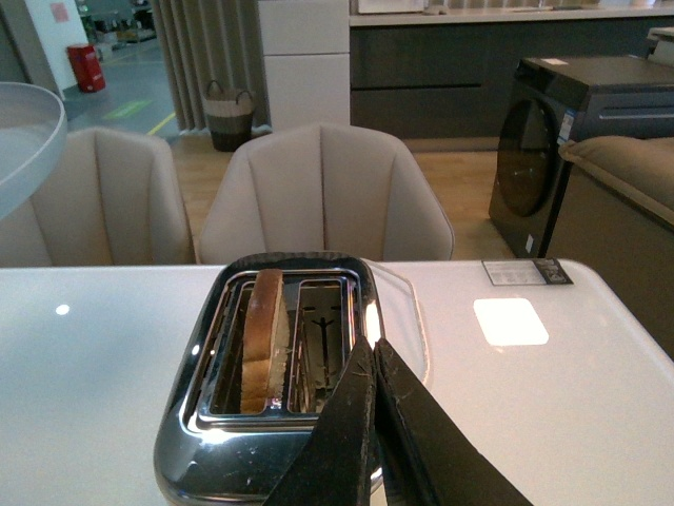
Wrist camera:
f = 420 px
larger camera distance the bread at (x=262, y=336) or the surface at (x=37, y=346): The surface at (x=37, y=346)
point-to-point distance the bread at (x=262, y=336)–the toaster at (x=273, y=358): 18 mm
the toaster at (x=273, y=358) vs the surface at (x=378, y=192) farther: The surface at (x=378, y=192)
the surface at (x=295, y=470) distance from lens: 61 mm
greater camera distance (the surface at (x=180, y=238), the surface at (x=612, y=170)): The surface at (x=612, y=170)
